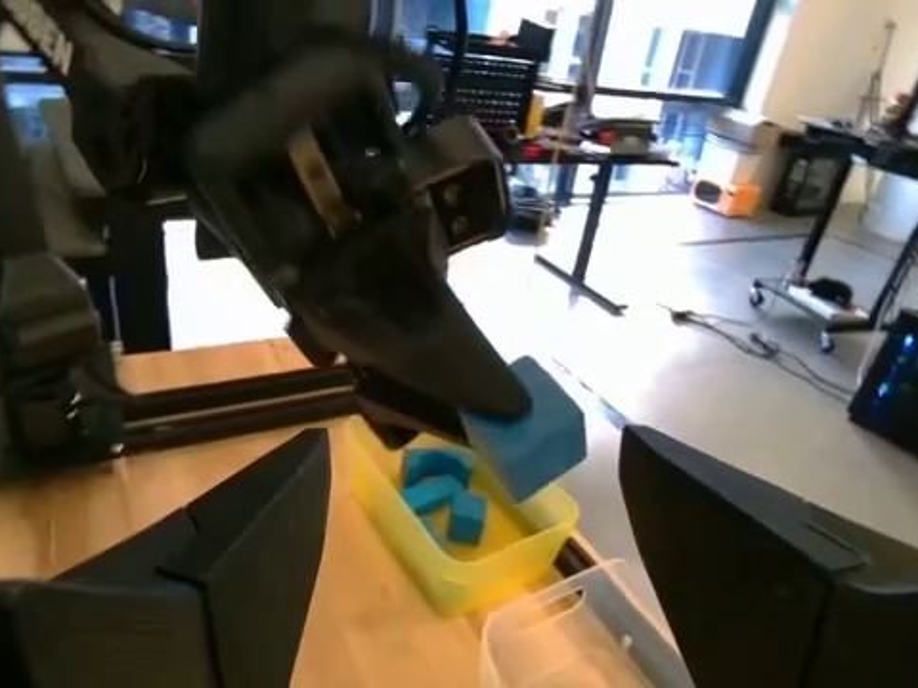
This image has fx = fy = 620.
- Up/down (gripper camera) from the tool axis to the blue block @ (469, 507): down
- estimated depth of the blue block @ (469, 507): 0.53 m
